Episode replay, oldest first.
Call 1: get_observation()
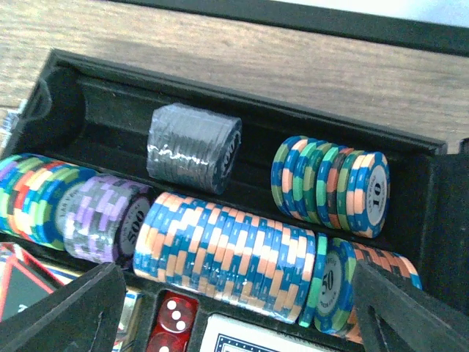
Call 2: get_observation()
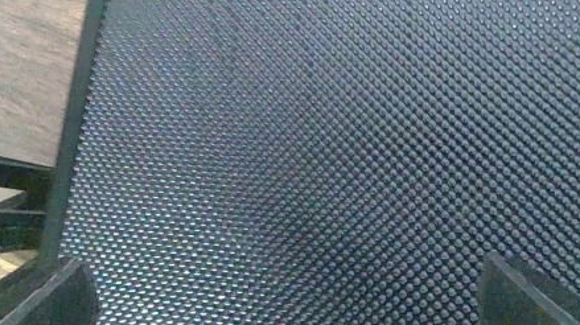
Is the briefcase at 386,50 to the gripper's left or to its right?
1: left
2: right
2
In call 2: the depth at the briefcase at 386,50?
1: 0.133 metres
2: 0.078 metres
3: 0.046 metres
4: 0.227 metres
1
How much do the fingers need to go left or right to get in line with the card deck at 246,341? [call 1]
Right: 0.004 metres
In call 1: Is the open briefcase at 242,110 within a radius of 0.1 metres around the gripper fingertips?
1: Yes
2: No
1
